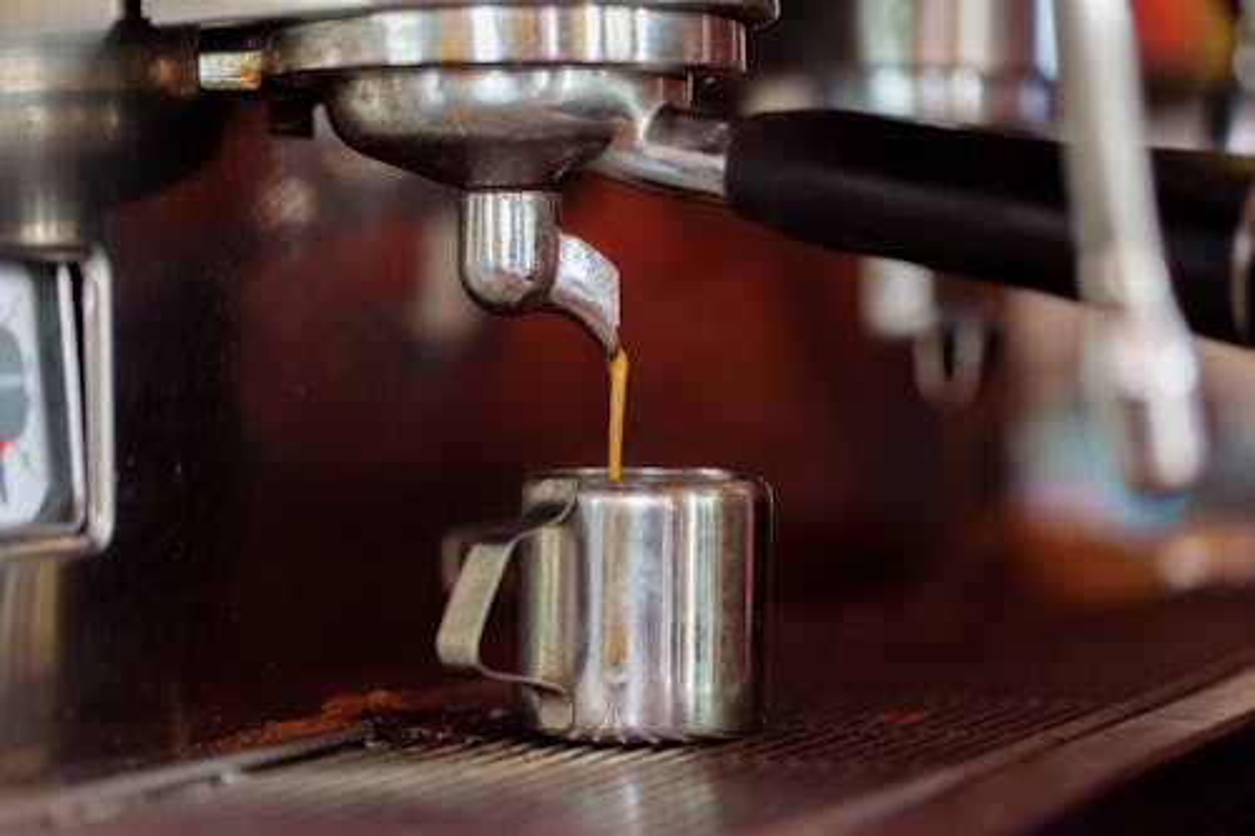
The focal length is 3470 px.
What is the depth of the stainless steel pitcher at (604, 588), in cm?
66.8
